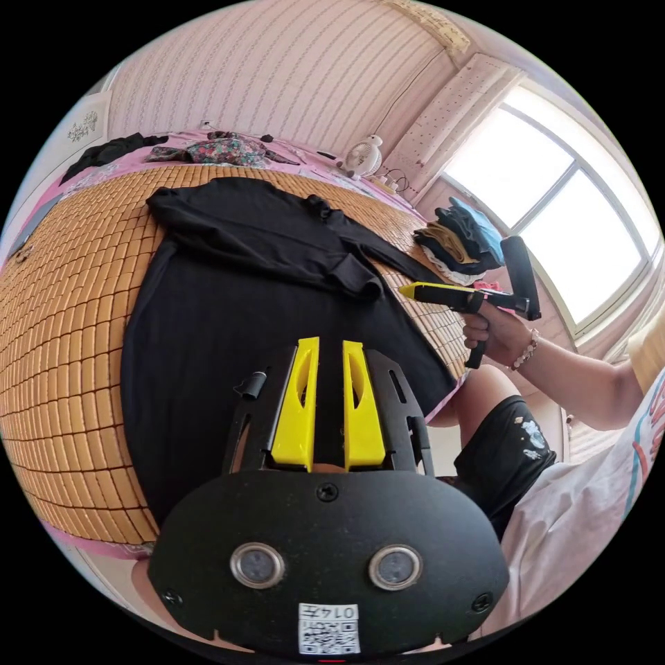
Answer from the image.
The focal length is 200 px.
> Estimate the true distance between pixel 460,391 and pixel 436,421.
It comes to 143 millimeters.
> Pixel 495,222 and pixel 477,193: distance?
Estimated: 391 millimeters.
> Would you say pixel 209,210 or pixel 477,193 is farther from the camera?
Pixel 477,193 is deeper.
